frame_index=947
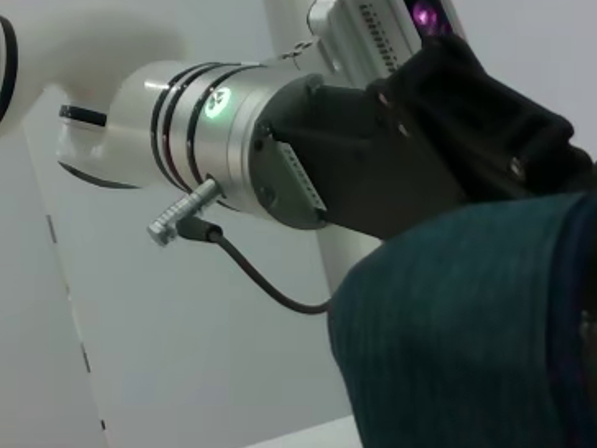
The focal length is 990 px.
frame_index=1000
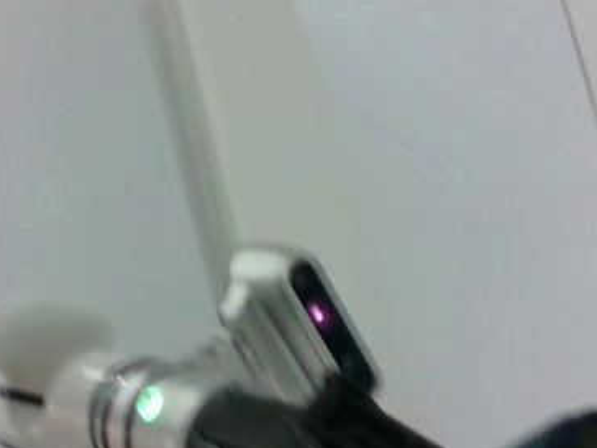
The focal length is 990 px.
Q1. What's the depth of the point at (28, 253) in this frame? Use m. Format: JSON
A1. {"answer_m": 1.39}

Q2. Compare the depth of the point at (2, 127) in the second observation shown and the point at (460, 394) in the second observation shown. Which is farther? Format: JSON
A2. {"answer": "point at (2, 127) in the second observation shown"}

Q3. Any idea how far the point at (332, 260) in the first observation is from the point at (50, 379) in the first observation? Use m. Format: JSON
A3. {"answer_m": 0.43}

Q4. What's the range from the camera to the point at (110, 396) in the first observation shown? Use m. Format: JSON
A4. {"answer_m": 1.40}

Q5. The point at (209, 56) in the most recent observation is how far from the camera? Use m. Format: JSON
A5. {"answer_m": 1.26}

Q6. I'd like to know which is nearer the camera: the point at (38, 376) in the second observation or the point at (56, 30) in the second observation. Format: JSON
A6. {"answer": "point at (38, 376) in the second observation"}

